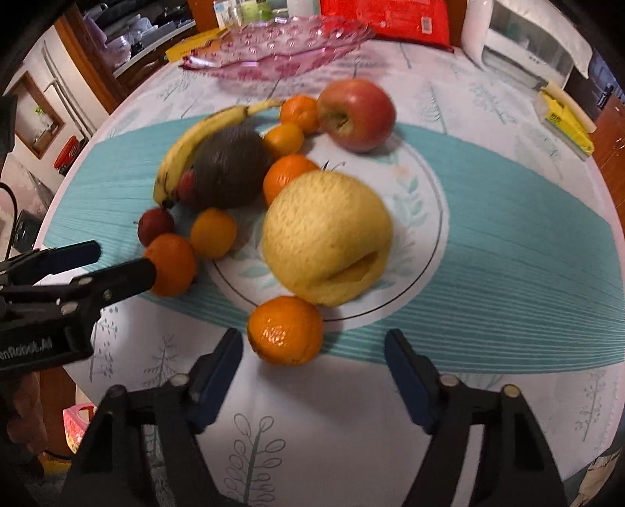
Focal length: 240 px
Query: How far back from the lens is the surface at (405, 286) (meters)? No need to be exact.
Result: 0.15 m
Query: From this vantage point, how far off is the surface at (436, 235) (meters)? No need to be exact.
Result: 0.16 m
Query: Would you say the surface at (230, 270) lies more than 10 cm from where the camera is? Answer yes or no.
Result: Yes
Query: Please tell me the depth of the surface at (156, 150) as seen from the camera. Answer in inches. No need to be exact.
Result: 9 in
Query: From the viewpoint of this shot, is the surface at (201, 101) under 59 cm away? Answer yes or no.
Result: Yes
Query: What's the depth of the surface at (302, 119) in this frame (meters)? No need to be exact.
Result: 0.18 m
